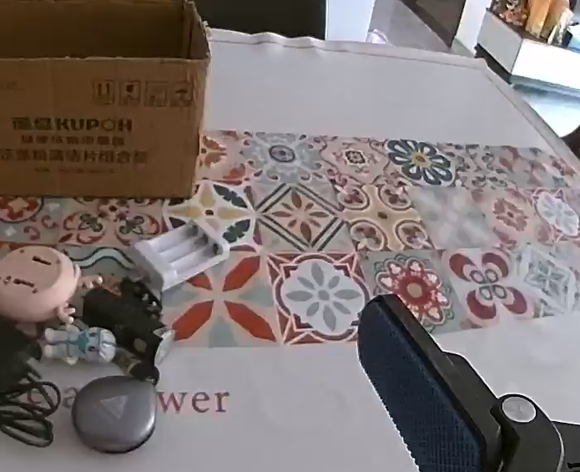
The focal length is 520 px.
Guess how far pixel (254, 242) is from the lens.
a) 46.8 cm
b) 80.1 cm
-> a) 46.8 cm
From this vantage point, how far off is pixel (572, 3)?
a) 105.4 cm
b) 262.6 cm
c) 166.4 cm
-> b) 262.6 cm
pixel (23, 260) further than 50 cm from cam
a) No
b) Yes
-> a) No
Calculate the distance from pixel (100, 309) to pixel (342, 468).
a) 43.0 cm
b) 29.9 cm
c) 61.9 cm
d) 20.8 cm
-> d) 20.8 cm
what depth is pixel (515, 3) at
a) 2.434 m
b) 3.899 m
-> a) 2.434 m
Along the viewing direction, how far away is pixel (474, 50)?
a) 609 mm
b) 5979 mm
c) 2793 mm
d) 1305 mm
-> c) 2793 mm
